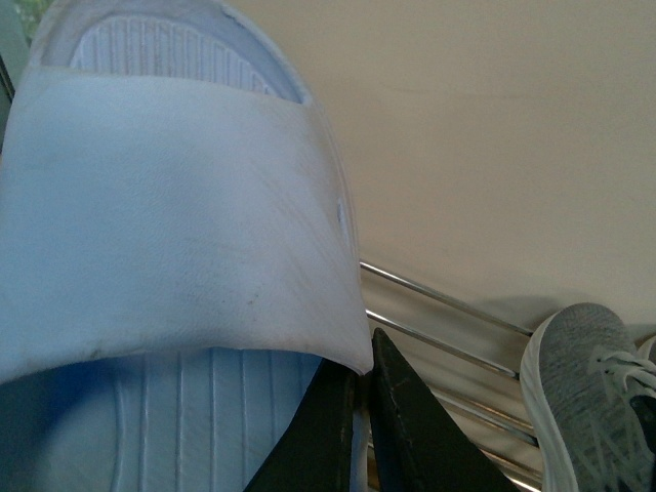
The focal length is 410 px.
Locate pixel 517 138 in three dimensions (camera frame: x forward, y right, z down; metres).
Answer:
(0.347, 0.161, -0.096)

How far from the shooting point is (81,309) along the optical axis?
0.063m

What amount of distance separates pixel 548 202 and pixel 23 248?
39.7 cm

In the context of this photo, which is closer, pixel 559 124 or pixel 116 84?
pixel 116 84

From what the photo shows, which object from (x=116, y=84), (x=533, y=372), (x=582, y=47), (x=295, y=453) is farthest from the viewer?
(x=533, y=372)

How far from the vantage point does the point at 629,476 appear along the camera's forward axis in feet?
0.828

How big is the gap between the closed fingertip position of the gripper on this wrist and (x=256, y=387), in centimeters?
2.8

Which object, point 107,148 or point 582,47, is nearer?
point 107,148

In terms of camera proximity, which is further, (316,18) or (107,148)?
(316,18)

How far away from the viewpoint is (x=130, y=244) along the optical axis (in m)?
0.070

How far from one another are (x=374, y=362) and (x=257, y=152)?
0.051 meters

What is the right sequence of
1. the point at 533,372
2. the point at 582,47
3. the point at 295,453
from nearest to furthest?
the point at 295,453
the point at 582,47
the point at 533,372

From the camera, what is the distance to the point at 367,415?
0.088 metres

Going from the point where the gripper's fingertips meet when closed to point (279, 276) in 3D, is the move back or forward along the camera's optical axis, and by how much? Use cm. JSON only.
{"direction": "back", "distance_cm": 2.3}

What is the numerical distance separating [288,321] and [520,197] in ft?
1.182

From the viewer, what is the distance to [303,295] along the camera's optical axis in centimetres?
7.9

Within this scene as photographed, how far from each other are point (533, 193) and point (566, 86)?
0.311 feet

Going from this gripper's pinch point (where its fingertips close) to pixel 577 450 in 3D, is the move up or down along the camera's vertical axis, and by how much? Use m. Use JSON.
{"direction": "down", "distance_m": 0.120}

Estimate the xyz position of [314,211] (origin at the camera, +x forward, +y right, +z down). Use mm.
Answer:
(92, -3, -9)

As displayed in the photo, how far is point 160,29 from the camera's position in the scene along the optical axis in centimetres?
11.1

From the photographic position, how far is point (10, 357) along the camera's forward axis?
0.062m

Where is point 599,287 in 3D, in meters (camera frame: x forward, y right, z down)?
(0.407, 0.272, 0.037)

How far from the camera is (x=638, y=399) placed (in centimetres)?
27.1

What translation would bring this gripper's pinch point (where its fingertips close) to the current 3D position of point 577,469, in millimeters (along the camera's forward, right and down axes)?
(180, 165, 130)

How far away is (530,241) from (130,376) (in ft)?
1.288

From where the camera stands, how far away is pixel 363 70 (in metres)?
0.356

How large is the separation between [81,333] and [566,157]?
0.381 meters
